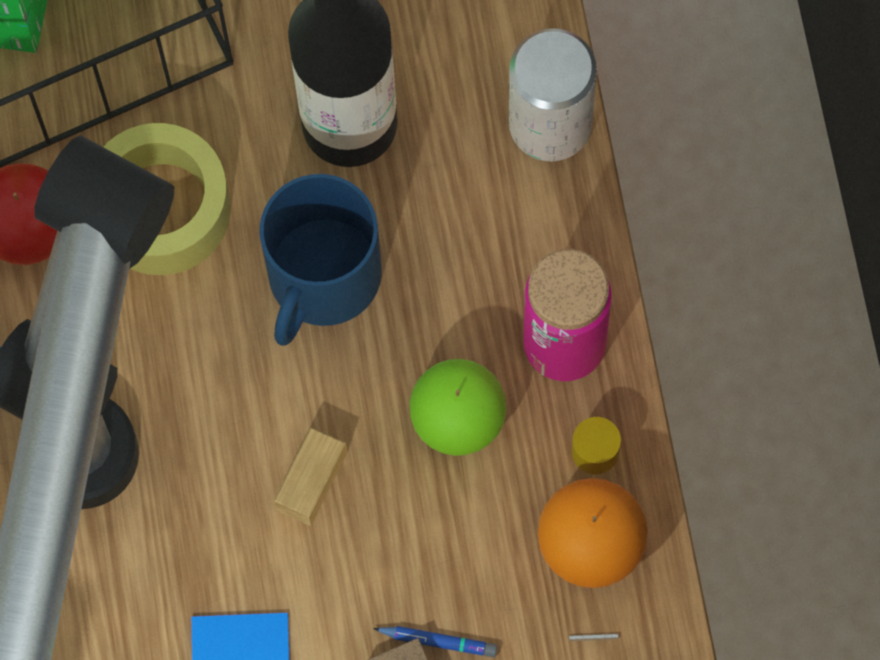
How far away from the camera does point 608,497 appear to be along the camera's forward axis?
8.140ft

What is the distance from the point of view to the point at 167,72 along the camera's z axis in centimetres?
261.8

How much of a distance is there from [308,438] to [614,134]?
0.88 meters

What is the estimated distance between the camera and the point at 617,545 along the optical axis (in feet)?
8.11

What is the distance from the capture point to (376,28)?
8.032 feet

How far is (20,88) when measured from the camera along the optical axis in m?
2.66

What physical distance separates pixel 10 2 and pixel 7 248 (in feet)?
0.62

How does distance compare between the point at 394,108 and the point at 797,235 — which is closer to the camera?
the point at 394,108

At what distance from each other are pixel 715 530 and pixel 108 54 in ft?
3.07

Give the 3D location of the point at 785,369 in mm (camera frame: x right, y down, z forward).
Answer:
(336, 38, 3256)

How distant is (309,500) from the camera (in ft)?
8.28

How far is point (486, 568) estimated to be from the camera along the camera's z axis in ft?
8.33

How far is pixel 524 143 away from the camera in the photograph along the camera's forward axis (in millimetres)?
2613

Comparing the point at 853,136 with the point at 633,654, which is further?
the point at 853,136

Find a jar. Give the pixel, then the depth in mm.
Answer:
[566,314], 2446 mm

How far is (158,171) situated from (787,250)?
0.87 metres

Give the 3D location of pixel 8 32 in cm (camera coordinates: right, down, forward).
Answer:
(-34.0, -23.5, 263.4)
